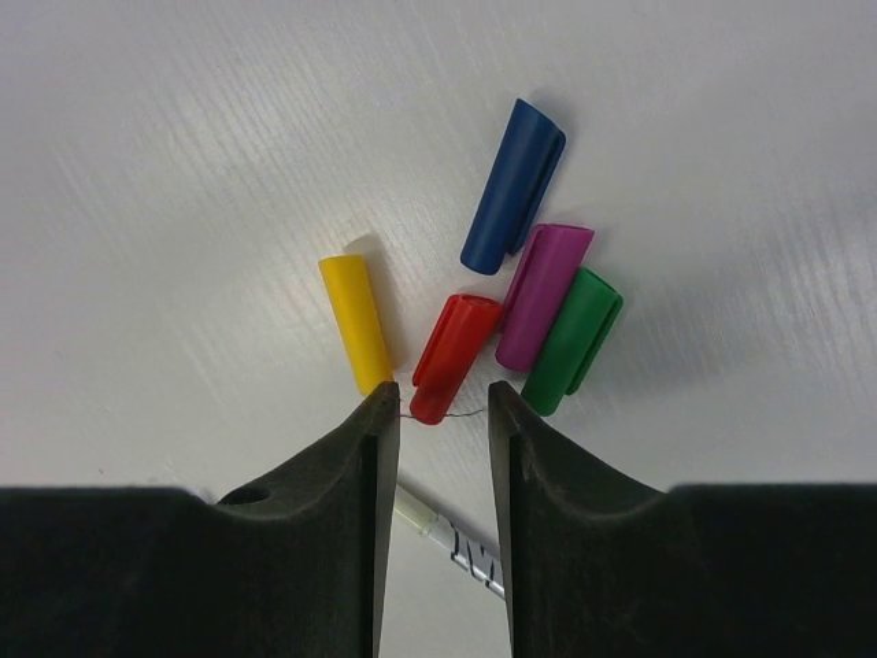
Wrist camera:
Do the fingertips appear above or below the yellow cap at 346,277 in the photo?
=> In the photo, the fingertips are below the yellow cap at 346,277.
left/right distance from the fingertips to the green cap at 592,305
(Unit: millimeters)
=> For the green cap at 592,305: 38 millimeters right.
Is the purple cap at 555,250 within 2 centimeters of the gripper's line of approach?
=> No.
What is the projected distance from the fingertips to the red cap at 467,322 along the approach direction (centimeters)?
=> Approximately 1.3 centimeters.
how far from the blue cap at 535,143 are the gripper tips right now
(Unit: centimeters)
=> Approximately 6.9 centimeters.
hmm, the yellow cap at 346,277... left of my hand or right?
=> I'm going with left.
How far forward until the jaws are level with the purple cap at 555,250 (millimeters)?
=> 18 millimeters from the fingertips.
